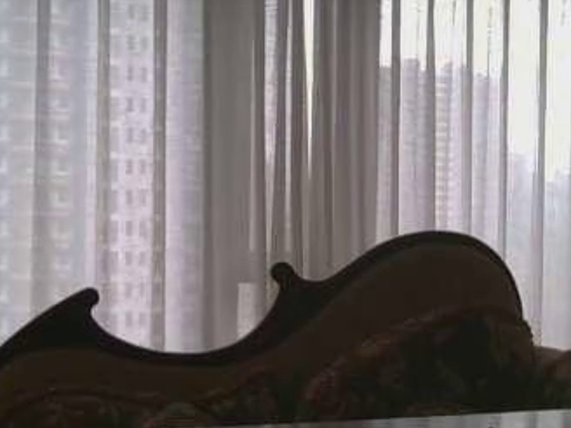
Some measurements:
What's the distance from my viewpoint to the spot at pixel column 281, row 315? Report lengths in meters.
~2.00 m
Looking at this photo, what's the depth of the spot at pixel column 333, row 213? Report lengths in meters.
~2.71 m
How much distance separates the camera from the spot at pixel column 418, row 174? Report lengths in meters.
~2.81 m
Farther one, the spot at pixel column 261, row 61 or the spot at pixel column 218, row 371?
The spot at pixel column 261, row 61
